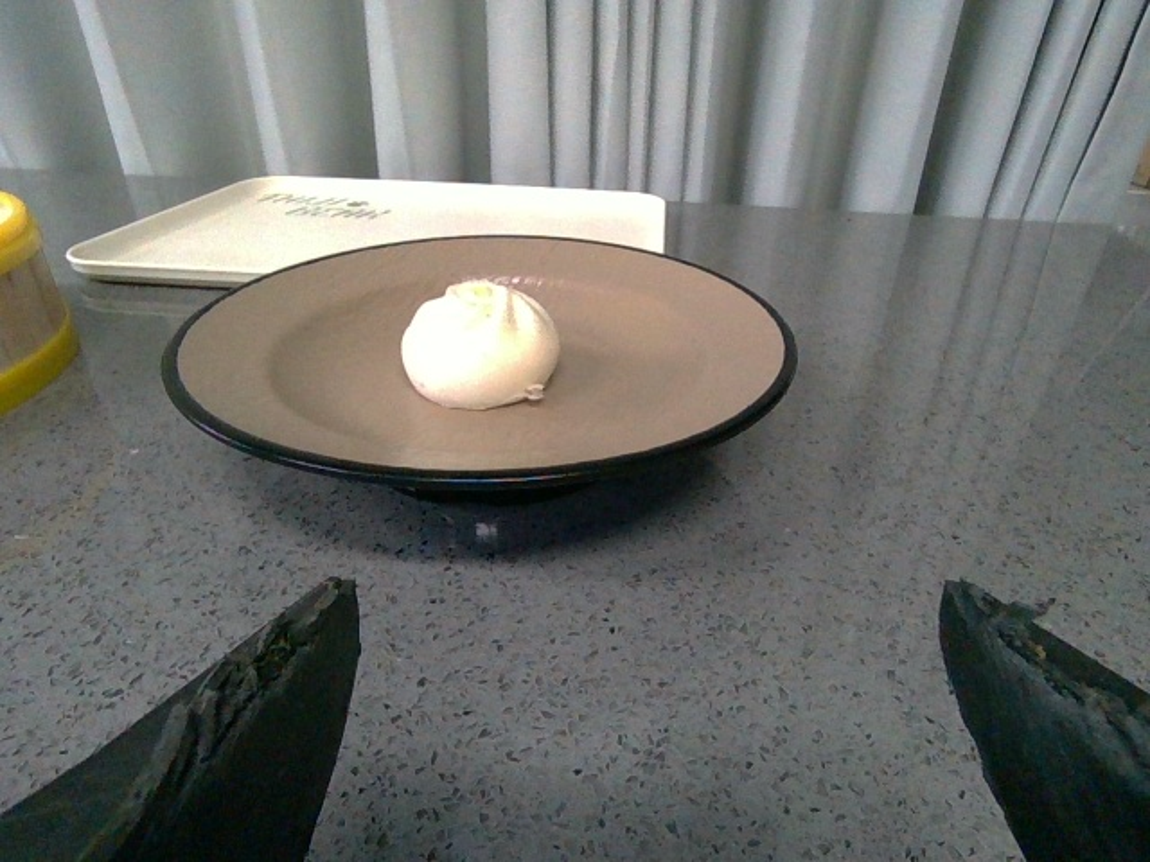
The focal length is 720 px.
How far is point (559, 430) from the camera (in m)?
0.254
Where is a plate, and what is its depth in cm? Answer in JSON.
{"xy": [676, 358], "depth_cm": 28.7}
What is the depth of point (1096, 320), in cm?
42.6
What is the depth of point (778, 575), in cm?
22.1
